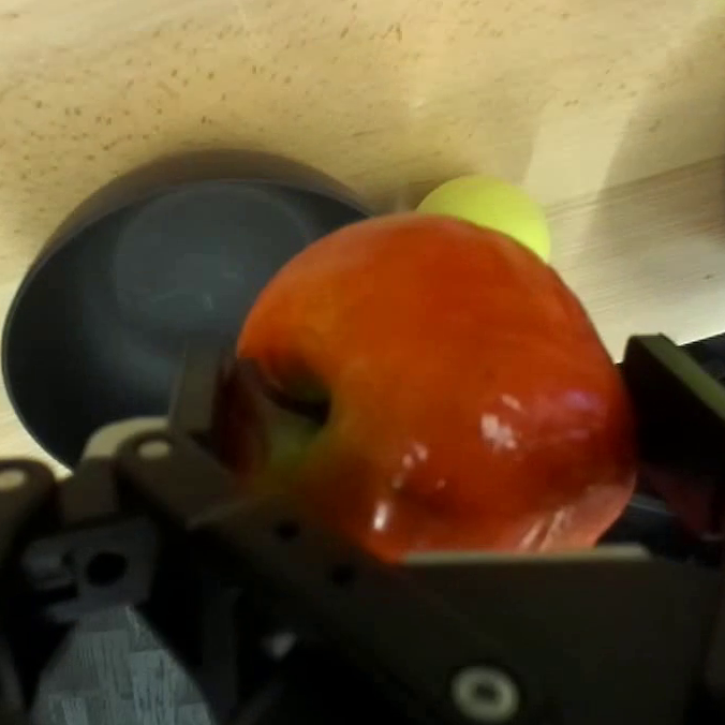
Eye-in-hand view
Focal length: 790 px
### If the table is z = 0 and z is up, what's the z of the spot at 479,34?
About 0.0 cm

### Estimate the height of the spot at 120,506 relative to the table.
About 22.5 cm

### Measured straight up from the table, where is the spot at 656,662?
About 26.3 cm

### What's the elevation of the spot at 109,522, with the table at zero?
About 22.8 cm

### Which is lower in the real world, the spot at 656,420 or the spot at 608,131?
The spot at 608,131

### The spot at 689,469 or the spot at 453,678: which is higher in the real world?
The spot at 453,678

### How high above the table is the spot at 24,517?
About 22.9 cm

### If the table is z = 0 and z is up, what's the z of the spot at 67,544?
About 23.1 cm

